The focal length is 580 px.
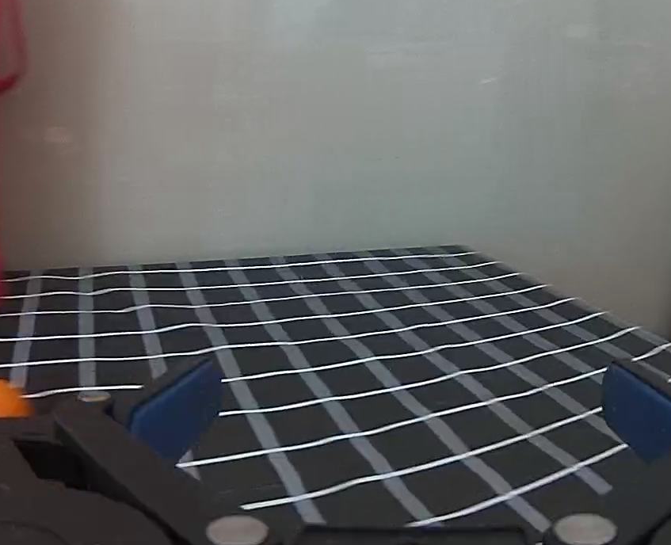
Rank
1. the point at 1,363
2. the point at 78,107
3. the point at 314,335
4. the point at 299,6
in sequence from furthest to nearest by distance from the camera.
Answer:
the point at 299,6
the point at 78,107
the point at 314,335
the point at 1,363

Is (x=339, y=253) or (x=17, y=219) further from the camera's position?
(x=339, y=253)

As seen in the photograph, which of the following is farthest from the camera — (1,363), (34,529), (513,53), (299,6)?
(513,53)

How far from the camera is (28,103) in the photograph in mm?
465

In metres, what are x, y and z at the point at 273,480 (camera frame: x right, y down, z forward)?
(-0.031, 0.099, 0.270)

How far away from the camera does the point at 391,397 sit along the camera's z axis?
35.2 centimetres

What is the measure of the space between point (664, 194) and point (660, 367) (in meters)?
0.585

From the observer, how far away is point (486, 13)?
62.2 centimetres

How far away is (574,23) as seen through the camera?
0.676 m

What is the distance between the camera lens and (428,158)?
651 mm

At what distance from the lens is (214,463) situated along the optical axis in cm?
27.8

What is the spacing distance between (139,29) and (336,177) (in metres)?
0.252

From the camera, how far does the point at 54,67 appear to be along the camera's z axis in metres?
0.466

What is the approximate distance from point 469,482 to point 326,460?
0.071 metres

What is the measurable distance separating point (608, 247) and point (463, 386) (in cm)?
57.1

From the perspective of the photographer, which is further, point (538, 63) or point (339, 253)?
point (538, 63)

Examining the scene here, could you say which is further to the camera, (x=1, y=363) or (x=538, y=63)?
(x=538, y=63)

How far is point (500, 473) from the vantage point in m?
0.279

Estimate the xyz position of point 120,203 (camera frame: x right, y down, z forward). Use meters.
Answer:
(-0.204, -0.061, 0.530)

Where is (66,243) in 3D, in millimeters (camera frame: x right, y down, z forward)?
(-255, -23, 517)

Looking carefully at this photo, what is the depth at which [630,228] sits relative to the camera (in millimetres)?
834

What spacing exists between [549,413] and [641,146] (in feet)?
2.070

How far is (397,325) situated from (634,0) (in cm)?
62.8
